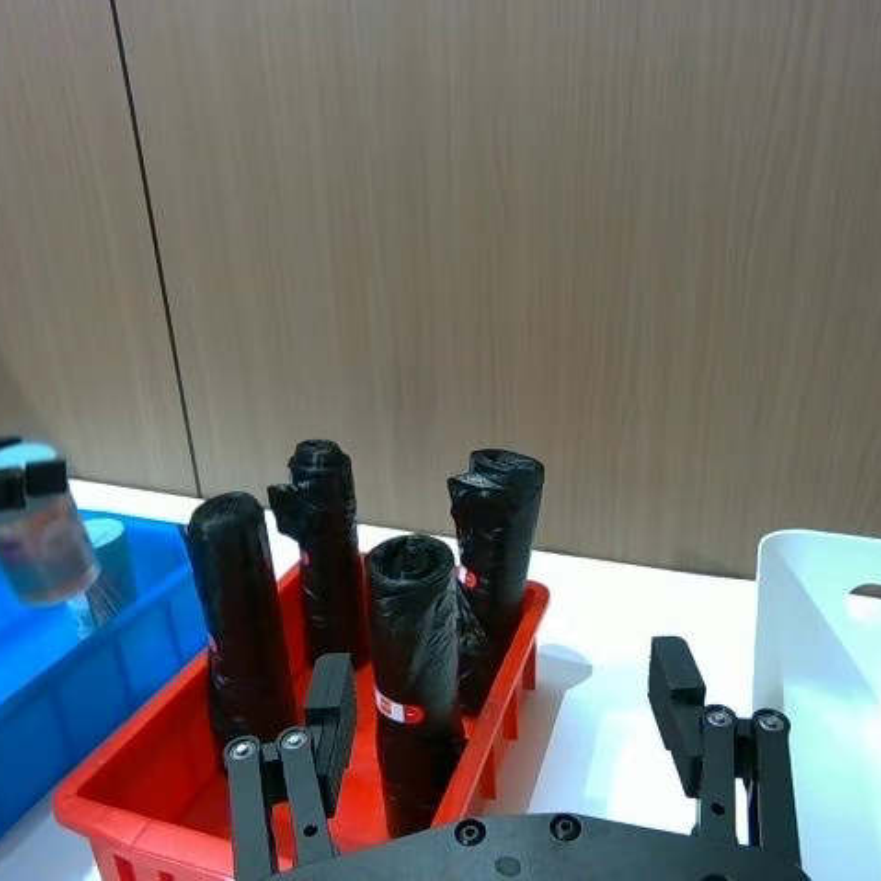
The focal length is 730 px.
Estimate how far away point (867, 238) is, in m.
0.500
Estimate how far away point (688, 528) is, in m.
0.620
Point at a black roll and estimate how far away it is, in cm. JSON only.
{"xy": [409, 569], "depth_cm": 33.0}
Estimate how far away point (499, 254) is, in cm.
58.0
